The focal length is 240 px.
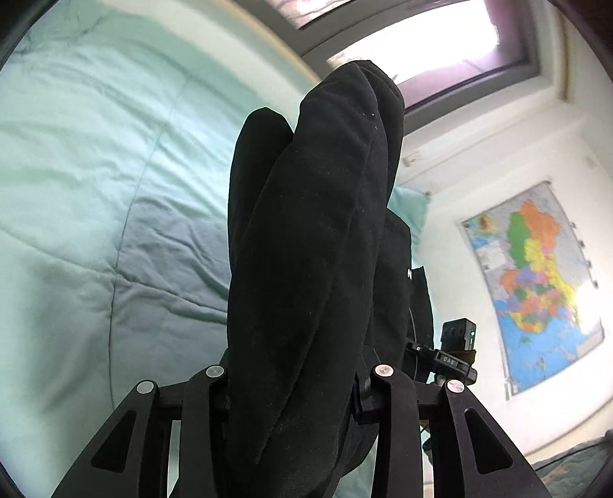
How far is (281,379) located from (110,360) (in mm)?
218

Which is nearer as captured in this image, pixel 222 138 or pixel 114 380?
pixel 114 380

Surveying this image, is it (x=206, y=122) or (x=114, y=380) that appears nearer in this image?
(x=114, y=380)

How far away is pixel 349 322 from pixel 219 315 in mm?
253

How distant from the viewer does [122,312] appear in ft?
0.618

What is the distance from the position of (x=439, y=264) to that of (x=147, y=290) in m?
1.191

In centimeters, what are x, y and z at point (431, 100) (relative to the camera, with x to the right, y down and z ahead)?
(59.3, -71.1, 86.1)

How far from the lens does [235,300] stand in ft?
0.253

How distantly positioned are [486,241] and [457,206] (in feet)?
0.760

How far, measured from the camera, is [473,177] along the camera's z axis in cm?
95.0

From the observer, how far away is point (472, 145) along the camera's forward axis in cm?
89.5

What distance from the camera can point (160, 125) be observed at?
33.3 cm

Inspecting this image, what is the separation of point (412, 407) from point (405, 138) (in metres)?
1.247

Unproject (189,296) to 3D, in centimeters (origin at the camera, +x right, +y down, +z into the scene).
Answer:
(-15.2, 6.0, 28.0)

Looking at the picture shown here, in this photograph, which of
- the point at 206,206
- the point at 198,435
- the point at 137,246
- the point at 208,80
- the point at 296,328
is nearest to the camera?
the point at 198,435

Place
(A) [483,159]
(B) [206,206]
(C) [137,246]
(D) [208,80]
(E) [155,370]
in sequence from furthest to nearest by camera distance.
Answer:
(A) [483,159]
(D) [208,80]
(B) [206,206]
(C) [137,246]
(E) [155,370]

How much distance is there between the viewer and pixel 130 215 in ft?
0.837

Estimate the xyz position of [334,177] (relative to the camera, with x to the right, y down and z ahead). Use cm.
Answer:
(1.0, -2.7, 8.8)

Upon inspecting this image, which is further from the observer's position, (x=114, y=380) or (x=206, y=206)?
(x=206, y=206)

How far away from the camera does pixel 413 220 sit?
1.025 m

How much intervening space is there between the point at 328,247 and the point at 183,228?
318mm

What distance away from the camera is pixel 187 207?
1.142 feet

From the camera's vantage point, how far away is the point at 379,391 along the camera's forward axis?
0.071m
